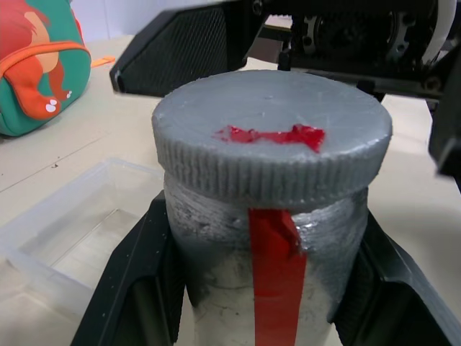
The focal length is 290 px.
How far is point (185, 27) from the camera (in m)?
0.09
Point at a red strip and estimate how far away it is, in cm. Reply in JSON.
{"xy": [311, 136], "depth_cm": 5.3}
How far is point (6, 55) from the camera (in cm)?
28.3
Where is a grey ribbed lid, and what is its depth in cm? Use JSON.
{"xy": [207, 97], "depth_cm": 6.4}
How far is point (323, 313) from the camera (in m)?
0.07
